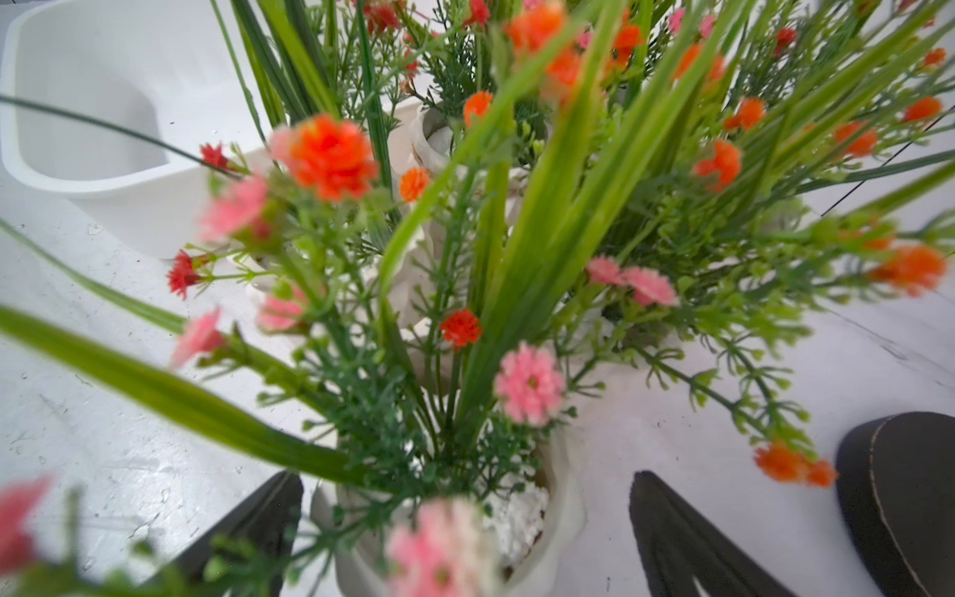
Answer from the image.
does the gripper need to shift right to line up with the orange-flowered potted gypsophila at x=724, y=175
Yep.
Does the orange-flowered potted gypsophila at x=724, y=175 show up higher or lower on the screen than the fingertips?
Higher.
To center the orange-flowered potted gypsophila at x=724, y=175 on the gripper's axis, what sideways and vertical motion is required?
0.053 meters to the right / 0.078 meters up.
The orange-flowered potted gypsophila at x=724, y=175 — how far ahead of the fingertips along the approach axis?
0.010 meters.
